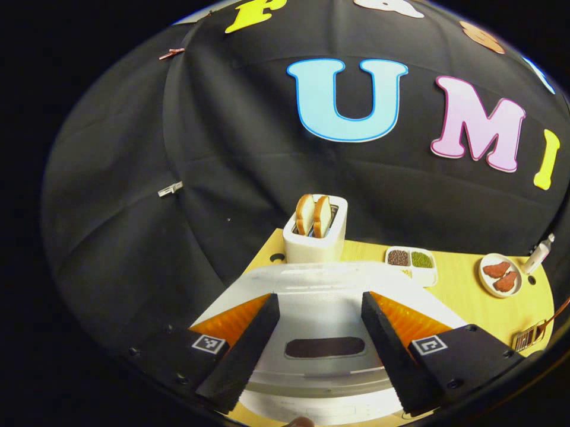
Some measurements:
What's the distance from my viewpoint to the spot at pixel (x=417, y=281) (cm)?
37.6 cm
Work out how far the spot at pixel (x=234, y=162) is from the camera's viewpoint. In cm, please.
64.6 cm
dist the spot at pixel (x=433, y=97) to the spot at pixel (x=417, y=281) (cm)?
57.5 cm
If I'm looking through this camera, how far away is the spot at pixel (x=160, y=163) (cm)?
60.0 cm
nearer the camera? the spot at pixel (x=433, y=97) or the spot at pixel (x=255, y=124)
The spot at pixel (x=433, y=97)
The spot at pixel (x=313, y=88) is less than 60 cm from camera, true? True or false?
True
In three-dimensional space, how far apart are the spot at pixel (x=234, y=162) and the spot at pixel (x=255, y=124) (cm)?
17.1 cm
